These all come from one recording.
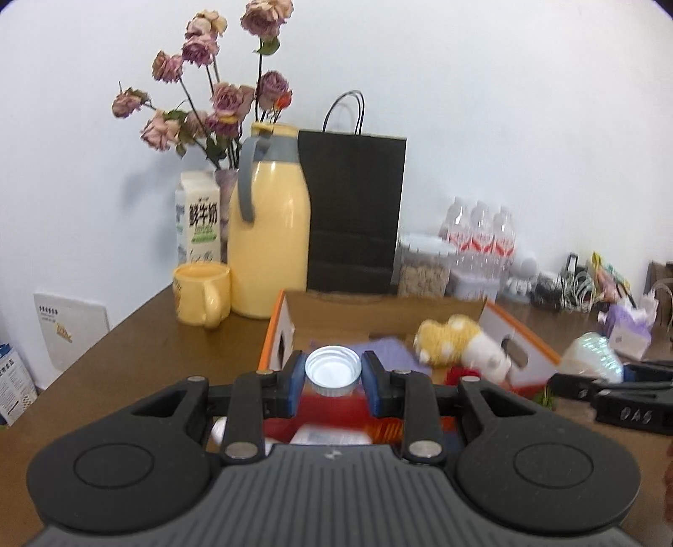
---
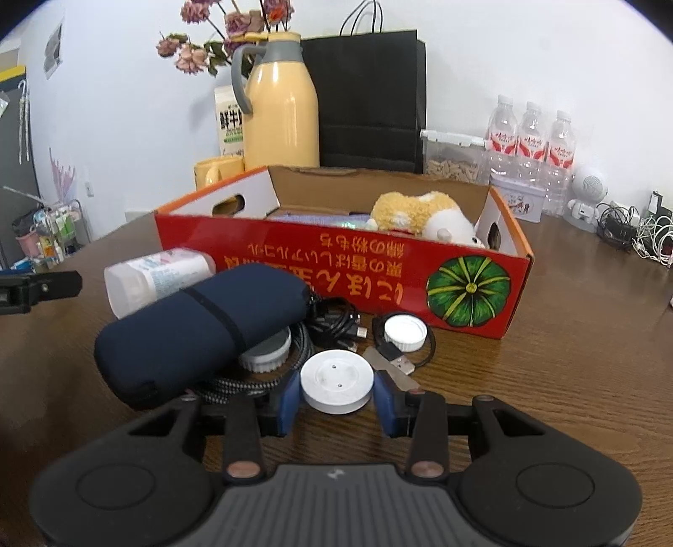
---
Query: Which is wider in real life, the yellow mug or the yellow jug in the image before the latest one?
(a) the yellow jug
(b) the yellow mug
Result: (a) the yellow jug
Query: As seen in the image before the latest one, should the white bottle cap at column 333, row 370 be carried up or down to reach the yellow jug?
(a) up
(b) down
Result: (a) up
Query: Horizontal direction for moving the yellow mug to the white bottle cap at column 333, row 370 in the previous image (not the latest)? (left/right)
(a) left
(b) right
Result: (b) right
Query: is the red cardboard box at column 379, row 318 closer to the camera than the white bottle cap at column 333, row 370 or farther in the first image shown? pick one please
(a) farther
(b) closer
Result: (a) farther
